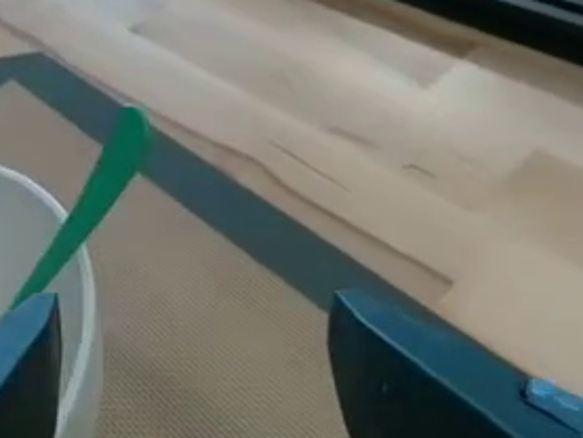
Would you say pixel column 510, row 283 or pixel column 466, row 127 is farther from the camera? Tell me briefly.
Looks like pixel column 466, row 127.

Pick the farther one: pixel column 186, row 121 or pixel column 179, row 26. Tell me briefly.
Looks like pixel column 179, row 26.

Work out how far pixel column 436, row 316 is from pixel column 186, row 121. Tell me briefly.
approx 15.0 cm

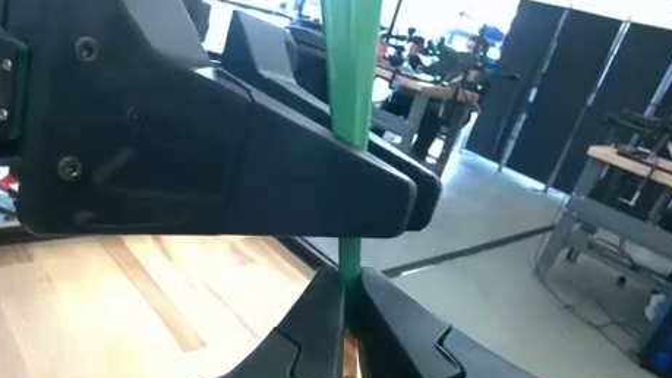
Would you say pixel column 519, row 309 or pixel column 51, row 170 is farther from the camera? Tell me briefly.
Looks like pixel column 519, row 309.

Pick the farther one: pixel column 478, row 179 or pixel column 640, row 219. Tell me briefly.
Looks like pixel column 478, row 179.

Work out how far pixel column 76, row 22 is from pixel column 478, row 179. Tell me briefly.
approx 479.8 cm

